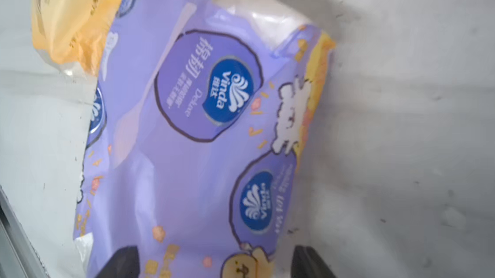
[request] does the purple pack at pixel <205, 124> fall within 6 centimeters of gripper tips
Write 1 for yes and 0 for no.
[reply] 1
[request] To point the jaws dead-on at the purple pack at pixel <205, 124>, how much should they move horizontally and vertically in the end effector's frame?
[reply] 0.6 centimeters left, 2.7 centimeters up
